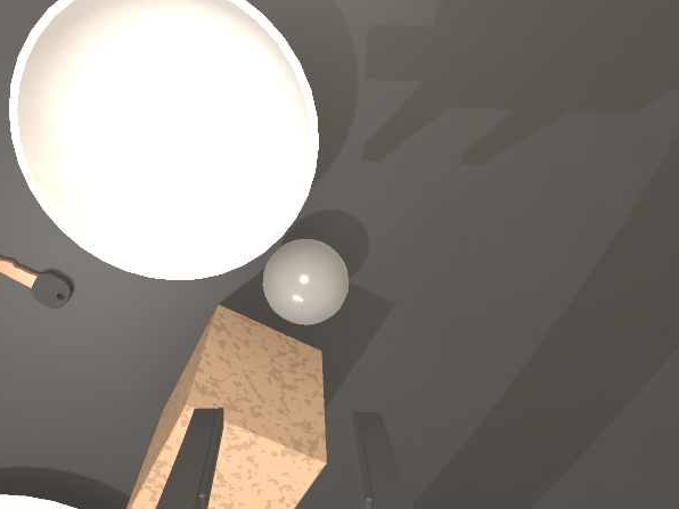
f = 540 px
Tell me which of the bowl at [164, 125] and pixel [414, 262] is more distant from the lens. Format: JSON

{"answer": "pixel [414, 262]"}

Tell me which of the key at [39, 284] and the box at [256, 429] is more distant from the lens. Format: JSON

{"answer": "key"}

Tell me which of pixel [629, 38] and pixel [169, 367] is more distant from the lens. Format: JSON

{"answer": "pixel [169, 367]"}

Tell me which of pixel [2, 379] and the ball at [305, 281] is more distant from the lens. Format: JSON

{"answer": "pixel [2, 379]"}

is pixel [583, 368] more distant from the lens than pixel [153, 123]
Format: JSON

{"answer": true}

